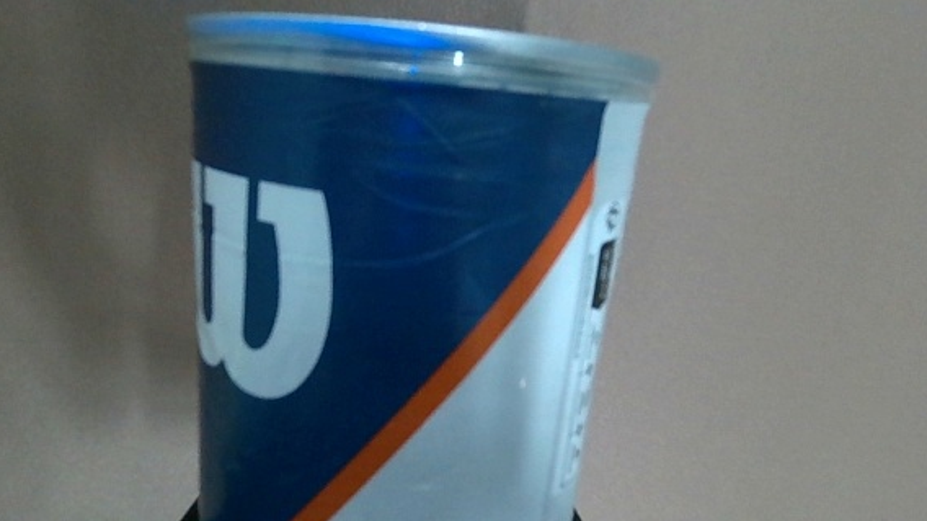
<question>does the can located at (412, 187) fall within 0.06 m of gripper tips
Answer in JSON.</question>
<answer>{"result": false}</answer>
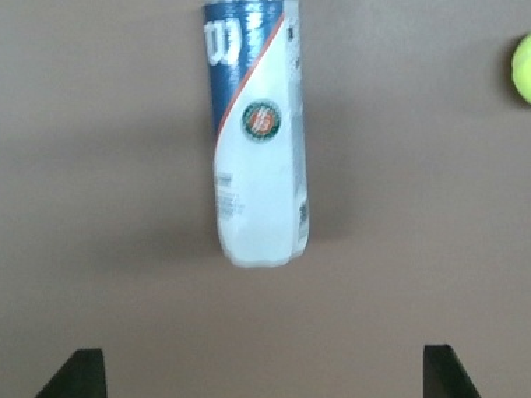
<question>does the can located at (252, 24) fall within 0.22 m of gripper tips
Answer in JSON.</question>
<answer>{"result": false}</answer>
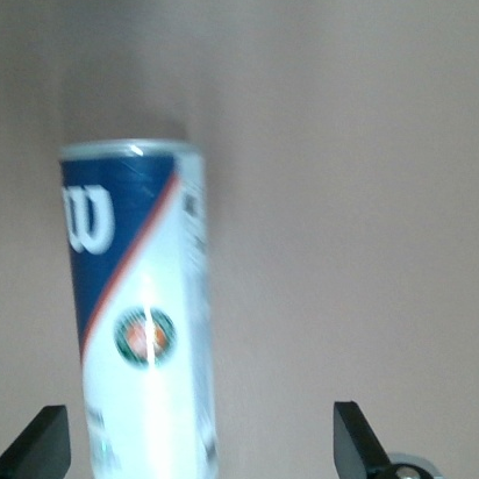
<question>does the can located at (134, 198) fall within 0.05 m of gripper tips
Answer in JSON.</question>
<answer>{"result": false}</answer>
